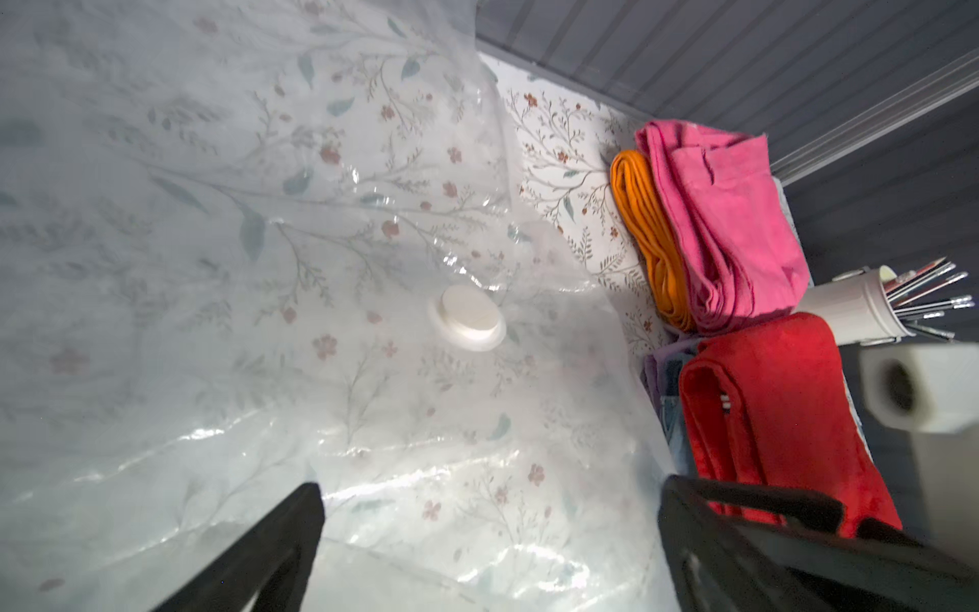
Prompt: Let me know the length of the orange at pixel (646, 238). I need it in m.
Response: Around 0.216 m long.

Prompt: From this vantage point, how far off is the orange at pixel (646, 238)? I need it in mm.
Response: Depth: 410 mm.

